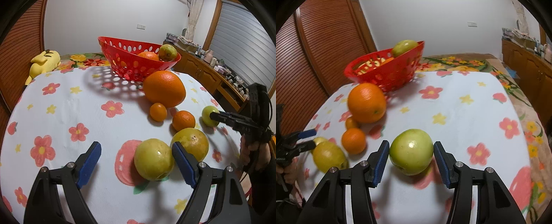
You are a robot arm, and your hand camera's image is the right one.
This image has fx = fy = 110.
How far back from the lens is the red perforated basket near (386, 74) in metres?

0.208 m.

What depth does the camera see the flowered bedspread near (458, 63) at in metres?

0.976 m.

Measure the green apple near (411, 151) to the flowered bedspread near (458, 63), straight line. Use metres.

1.128 m.

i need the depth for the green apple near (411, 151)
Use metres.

0.101 m.

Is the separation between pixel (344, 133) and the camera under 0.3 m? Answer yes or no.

Yes.

